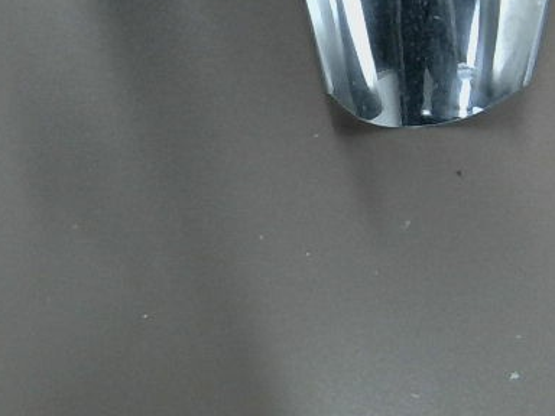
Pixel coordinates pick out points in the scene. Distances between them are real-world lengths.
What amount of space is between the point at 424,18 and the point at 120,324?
161mm

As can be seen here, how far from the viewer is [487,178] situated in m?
0.255

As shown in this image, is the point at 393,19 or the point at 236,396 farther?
the point at 236,396

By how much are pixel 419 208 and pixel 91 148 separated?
12.9 cm

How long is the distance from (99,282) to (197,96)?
8.2 cm

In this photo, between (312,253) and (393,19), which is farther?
(312,253)

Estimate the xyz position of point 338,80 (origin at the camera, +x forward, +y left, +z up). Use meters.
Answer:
(0.239, -0.022, 0.046)

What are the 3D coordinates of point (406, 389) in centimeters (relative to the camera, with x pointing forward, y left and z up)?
(26.1, -5.0, -7.0)

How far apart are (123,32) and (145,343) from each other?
0.398ft

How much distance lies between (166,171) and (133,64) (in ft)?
0.142

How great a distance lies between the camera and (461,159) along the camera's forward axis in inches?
10.02

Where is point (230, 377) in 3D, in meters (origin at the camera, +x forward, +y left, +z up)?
(0.263, 0.018, -0.066)

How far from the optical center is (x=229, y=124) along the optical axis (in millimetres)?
256

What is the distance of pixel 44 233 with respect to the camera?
261mm

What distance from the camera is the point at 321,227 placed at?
258 millimetres

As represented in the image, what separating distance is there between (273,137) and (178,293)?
0.071 metres

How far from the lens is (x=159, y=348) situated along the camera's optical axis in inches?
10.35

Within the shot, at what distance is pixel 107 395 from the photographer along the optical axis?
0.265 metres

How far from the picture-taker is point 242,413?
264 millimetres

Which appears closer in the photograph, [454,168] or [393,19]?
[393,19]

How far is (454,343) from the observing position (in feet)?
0.851
